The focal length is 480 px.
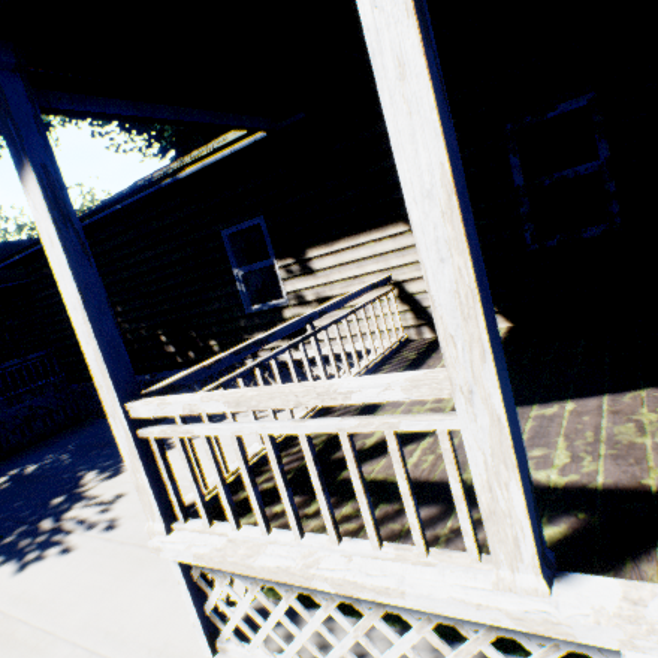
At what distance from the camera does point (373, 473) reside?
12.0 ft

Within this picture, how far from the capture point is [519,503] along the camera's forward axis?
6.54ft

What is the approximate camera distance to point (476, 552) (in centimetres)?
224

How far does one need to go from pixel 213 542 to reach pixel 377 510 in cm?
111

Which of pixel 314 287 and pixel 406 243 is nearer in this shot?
pixel 406 243

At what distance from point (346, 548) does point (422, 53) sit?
237cm

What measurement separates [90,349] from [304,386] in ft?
5.55

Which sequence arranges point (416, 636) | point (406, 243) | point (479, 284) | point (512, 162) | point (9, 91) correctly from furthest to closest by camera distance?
point (406, 243), point (512, 162), point (9, 91), point (416, 636), point (479, 284)

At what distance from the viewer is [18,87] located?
9.74 feet

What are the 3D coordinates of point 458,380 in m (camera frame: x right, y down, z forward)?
(0.52, 0.21, 1.98)

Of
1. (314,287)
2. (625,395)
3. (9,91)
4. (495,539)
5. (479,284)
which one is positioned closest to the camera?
(479,284)

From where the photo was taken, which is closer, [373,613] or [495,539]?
[495,539]

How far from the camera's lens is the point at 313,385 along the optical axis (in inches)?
96.3

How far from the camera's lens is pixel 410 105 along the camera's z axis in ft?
5.81

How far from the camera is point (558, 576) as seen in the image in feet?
6.98

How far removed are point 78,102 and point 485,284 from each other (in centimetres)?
373

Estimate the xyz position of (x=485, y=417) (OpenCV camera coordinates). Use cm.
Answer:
(63, 36, 196)

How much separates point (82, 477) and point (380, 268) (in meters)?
6.43

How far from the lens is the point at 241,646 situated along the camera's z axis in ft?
11.5

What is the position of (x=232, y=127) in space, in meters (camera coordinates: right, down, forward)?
(-1.14, -2.35, 5.61)

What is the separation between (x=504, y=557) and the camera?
2098 millimetres

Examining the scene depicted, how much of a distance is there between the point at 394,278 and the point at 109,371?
16.4ft

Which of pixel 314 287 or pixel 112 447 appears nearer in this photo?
pixel 314 287
